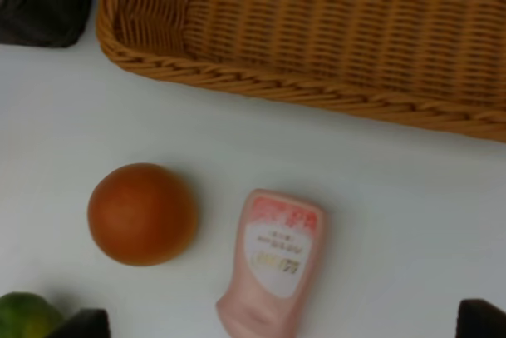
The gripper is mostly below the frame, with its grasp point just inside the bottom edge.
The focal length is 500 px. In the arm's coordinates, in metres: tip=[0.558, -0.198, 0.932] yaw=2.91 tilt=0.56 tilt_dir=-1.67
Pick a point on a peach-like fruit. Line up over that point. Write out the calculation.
Peach-like fruit: at (143, 213)
Spot straight below the gripper: (298, 303)
Offset right in the picture ≈ -0.094 m
Offset up in the picture ≈ 0.056 m
Picture right, in the arm's axes = (cos(yaw), sin(yaw)) = (cos(2.91), sin(2.91)) = (-0.973, 0.230)
Picture up, in the arm's axes = (-sin(yaw), cos(yaw)) = (-0.230, -0.973)
Move = offset right × picture right + offset up × picture up = -0.094 × (-0.973, 0.230) + 0.056 × (-0.230, -0.973) = (0.079, -0.076) m
Target = tip + move = (0.558, -0.198) + (0.079, -0.076) = (0.637, -0.274) m
Distance to move = √(0.079² + (-0.076)²) = 0.110 m
Lined up already (within 0.02 m)? 0.110 ≥ 0.02, so no
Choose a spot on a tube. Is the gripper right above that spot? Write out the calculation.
Tube: at (275, 265)
Spot straight below the gripper: (298, 303)
Offset right in the picture ≈ -0.014 m
Offset up in the picture ≈ 0.023 m
Picture right, in the arm's axes = (cos(yaw), sin(yaw)) = (cos(2.91), sin(2.91)) = (-0.973, 0.230)
Picture up, in the arm's axes = (-sin(yaw), cos(yaw)) = (-0.230, -0.973)
Move = offset right × picture right + offset up × picture up = -0.014 × (-0.973, 0.230) + 0.023 × (-0.230, -0.973) = (0.008, -0.026) m
Target = tip + move = (0.558, -0.198) + (0.008, -0.026) = (0.566, -0.224) m
Distance to move = √(0.008² + (-0.026)²) = 0.027 m
Lined up (within 0.02 m)? 0.027 ≥ 0.02, so no
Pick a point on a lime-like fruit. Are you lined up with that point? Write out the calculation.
Lime-like fruit: at (21, 325)
Spot straight below the gripper: (298, 303)
Offset right in the picture ≈ -0.166 m
Offset up in the picture ≈ -0.010 m
Picture right, in the arm's axes = (cos(yaw), sin(yaw)) = (cos(2.91), sin(2.91)) = (-0.973, 0.230)
Picture up, in the arm's axes = (-sin(yaw), cos(yaw)) = (-0.230, -0.973)
Move = offset right × picture right + offset up × picture up = -0.166 × (-0.973, 0.230) + (-0.010) × (-0.230, -0.973) = (0.164, -0.028) m
Target = tip + move = (0.558, -0.198) + (0.164, -0.028) = (0.722, -0.226) m
Distance to move = √(0.164² + (-0.028)²) = 0.166 m
Lined up (within 0.02 m)? 0.166 ≥ 0.02, so no
